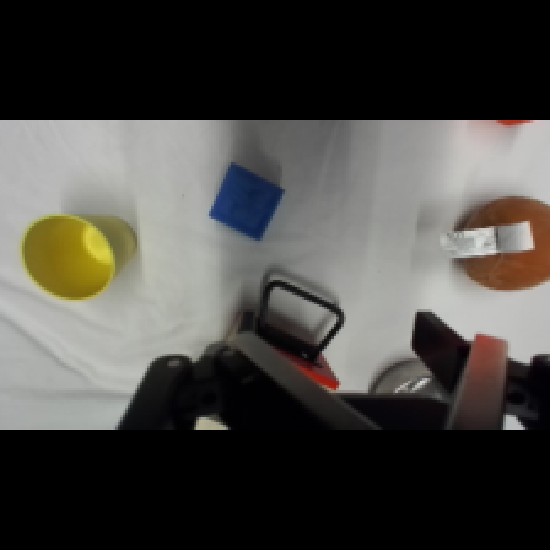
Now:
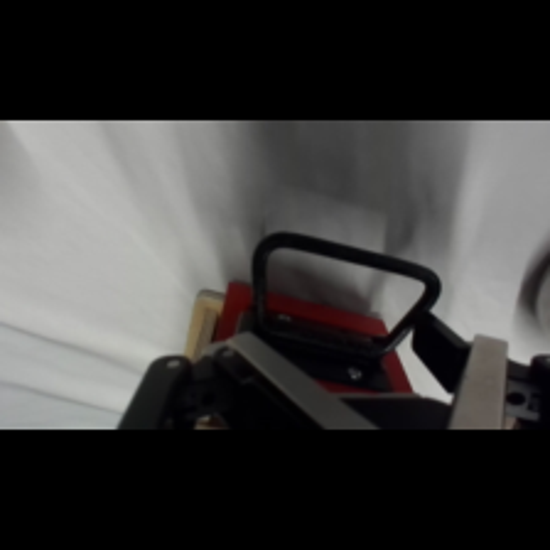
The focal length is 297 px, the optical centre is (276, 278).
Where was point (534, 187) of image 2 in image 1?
[365, 344]
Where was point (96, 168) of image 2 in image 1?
[175, 297]
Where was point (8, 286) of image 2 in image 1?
[89, 343]
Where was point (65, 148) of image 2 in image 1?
[164, 287]
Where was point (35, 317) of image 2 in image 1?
[93, 364]
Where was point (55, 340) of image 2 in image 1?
[97, 381]
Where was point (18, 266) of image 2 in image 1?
[103, 333]
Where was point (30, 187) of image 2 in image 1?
[136, 298]
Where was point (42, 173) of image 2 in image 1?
[147, 294]
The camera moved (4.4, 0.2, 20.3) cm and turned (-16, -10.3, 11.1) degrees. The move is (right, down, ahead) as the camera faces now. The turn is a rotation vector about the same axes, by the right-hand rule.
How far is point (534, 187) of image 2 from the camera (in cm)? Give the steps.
Same point in image 1: (365, 344)
Lens distortion: small
Corrected for the turn = (365, 344) rotated by (16, 10.3, -11.1) degrees = (429, 237)
Disparity in x = 429 − 534 = -105 px
Pixels from centre = 429 − 276 = 153 px
Depth = (focal length × move right − pixels from centre × move ahead) ÷ disparity = (297 × 4.4 − 153 × 20.3) ÷ (-105) = (1306.8 − 3105.9) ÷ (-105) = -1799.1 ÷ (-105) = 17.1 cm
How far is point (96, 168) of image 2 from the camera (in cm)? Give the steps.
Same point in image 1: (175, 297)
Lens distortion: small
Corrected for the turn = (175, 297) rotated by (16, 10.3, -11.1) degrees = (228, 228)
Disparity in x = 228 − 96 = 132 px
Pixels from centre = 228 − 276 = -48 px
Depth = (focal length × move right − pixels from centre × move ahead) ÷ disparity = (297 × 4.4 − (-48) × 20.3) ÷ 132 = (1306.8 − (-974.4)) ÷ 132 = 2281.2 ÷ 132 = 17.3 cm
